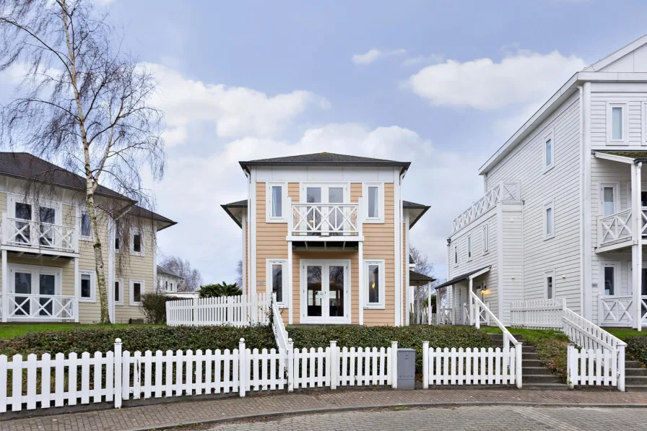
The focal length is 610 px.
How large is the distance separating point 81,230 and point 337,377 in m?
18.9

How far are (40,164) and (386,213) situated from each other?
522 inches

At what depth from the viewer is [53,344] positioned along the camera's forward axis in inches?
469

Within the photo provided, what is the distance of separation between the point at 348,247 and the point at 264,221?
311cm

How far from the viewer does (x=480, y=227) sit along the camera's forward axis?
30.0m

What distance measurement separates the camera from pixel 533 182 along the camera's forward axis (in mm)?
25516

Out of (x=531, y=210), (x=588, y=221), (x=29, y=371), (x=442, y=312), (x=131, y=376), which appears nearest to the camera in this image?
(x=29, y=371)

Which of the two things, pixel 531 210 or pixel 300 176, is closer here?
pixel 300 176

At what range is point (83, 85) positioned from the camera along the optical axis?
64.5 ft

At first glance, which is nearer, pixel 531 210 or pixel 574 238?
pixel 574 238

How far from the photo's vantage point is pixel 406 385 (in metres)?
12.3

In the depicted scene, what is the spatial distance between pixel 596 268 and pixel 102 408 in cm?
1626

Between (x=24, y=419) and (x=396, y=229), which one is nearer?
(x=24, y=419)

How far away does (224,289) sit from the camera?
22609 millimetres

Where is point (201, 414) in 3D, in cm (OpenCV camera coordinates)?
(-198, 323, 987)

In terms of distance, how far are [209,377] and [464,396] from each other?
16.2ft

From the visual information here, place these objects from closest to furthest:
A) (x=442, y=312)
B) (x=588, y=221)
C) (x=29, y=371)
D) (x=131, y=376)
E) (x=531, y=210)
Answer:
(x=29, y=371) < (x=131, y=376) < (x=588, y=221) < (x=531, y=210) < (x=442, y=312)

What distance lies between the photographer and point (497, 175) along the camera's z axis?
103 ft

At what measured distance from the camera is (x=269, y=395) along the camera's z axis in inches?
448

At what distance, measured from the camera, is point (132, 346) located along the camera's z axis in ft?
40.4

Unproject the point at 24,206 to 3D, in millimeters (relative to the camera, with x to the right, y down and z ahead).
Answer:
(-12079, -350, 24469)

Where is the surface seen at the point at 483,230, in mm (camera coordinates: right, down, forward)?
(7728, 733, 29297)

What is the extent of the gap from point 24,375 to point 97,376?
1.76 meters
